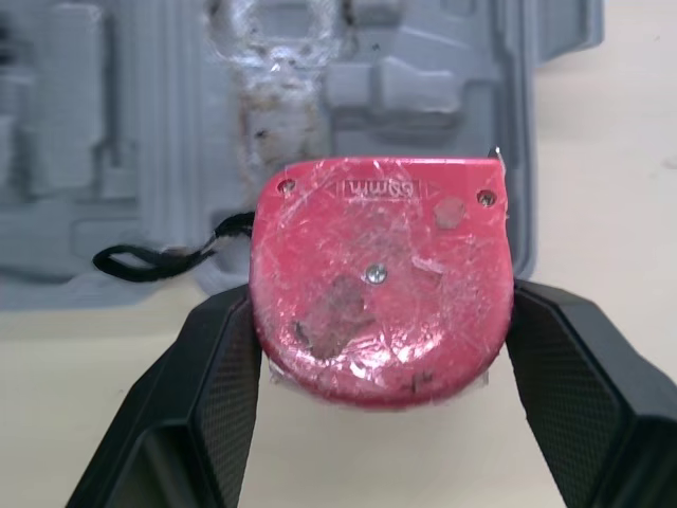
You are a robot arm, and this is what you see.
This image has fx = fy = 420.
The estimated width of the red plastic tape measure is 56 mm.
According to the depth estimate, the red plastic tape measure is 87 mm from the camera.
